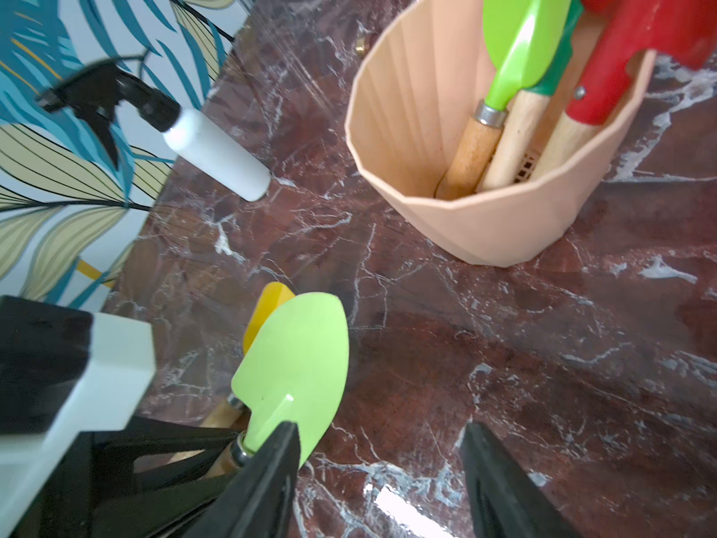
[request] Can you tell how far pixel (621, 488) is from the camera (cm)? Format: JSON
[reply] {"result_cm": 15.6}
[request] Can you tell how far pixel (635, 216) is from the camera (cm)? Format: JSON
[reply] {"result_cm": 18.8}
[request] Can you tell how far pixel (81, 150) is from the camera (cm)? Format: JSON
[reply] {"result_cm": 50.6}
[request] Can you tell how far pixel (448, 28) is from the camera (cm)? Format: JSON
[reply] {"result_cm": 18.2}
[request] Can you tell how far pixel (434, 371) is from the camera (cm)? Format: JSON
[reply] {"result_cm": 22.4}
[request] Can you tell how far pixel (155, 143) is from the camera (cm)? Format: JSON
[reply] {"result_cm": 58.0}
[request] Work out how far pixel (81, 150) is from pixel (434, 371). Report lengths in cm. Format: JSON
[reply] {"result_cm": 61.8}
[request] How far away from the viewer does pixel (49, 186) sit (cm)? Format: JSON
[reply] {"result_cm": 48.8}
